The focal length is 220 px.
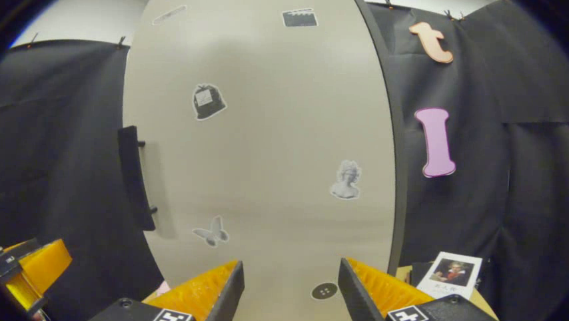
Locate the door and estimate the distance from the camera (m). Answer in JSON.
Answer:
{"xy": [269, 156], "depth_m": 0.266}

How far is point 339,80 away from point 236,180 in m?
0.197

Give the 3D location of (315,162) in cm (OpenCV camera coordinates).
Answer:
(3.8, 0.3, 26.5)

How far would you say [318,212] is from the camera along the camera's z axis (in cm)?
27.1

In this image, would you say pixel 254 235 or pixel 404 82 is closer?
pixel 254 235

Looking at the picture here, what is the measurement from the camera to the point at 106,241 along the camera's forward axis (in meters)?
0.694

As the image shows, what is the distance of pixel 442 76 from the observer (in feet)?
2.287

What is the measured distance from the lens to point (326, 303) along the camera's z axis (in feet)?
0.939

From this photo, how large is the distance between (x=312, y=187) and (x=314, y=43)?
0.222 metres

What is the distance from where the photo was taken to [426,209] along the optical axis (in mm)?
715

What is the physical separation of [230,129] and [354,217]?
209mm

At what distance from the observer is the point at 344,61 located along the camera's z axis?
25.2 centimetres

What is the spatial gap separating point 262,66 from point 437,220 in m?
0.901

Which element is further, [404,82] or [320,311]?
[404,82]

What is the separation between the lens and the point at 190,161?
267mm

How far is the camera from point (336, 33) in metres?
0.250

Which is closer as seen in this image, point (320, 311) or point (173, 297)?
point (173, 297)

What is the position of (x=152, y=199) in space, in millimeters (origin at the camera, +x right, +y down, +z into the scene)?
(-196, 60, 272)

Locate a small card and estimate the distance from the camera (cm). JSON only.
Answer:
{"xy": [451, 274], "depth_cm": 38.9}
